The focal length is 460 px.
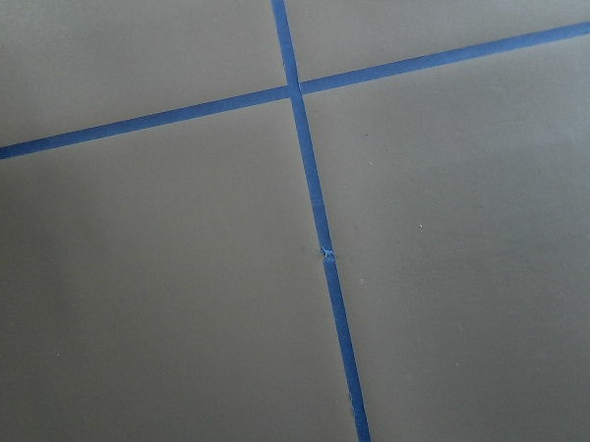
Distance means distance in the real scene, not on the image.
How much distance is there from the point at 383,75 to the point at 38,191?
0.297 m

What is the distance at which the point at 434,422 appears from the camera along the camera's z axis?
1.225 feet

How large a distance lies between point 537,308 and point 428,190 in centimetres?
12.9

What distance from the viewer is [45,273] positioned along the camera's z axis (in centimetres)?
38.1

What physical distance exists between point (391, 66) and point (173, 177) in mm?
196

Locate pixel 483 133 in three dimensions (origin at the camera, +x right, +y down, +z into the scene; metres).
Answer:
(0.148, -0.069, 0.361)

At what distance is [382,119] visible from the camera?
364mm

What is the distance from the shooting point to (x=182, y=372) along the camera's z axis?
38.1cm

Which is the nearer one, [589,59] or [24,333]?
[589,59]

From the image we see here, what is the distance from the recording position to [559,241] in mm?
362

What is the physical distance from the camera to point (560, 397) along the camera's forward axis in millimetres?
368

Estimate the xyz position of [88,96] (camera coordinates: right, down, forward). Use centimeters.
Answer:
(-16.9, -10.2, 37.3)

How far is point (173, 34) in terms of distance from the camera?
0.367 metres

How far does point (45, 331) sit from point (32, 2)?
0.897ft

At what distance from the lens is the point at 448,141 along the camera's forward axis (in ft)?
1.188

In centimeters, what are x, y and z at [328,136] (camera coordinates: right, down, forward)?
(2.7, -6.8, 36.6)

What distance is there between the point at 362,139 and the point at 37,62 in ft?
0.897

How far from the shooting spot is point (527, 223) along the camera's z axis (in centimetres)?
36.3

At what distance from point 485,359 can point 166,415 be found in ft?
0.872
